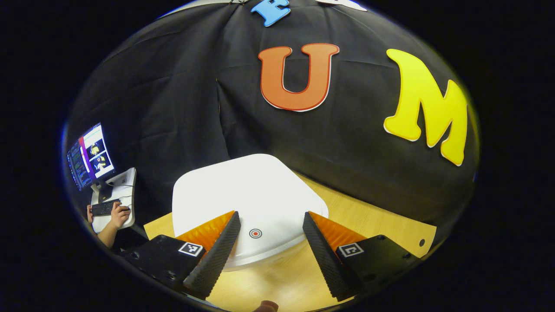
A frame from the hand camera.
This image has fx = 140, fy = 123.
Measured from the camera, the point at x=240, y=222 is 141 millimetres away.
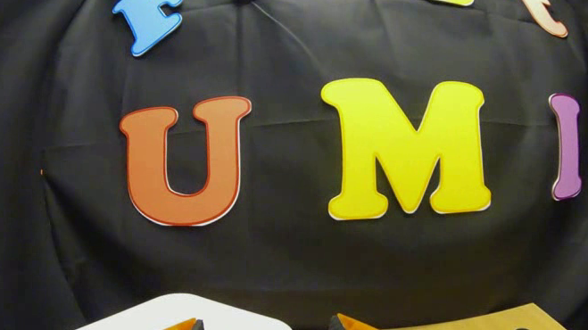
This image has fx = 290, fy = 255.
Measured from the camera, the point at x=425, y=251 is 489 millimetres away.
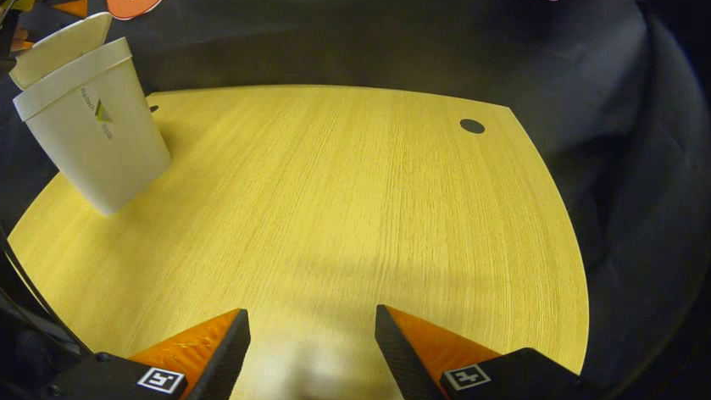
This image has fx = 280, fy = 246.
Measured from the camera, the point at x=278, y=8 is 403 millimetres away.
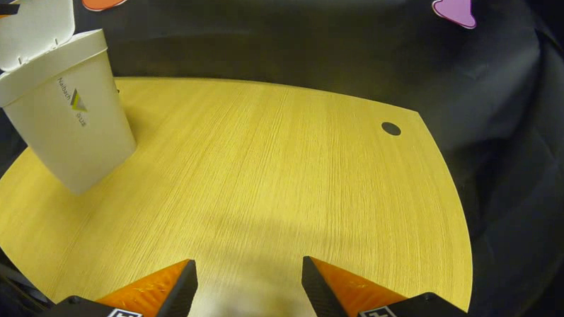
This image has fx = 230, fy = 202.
Measured from the camera, the point at x=269, y=272 is 259 millimetres away.
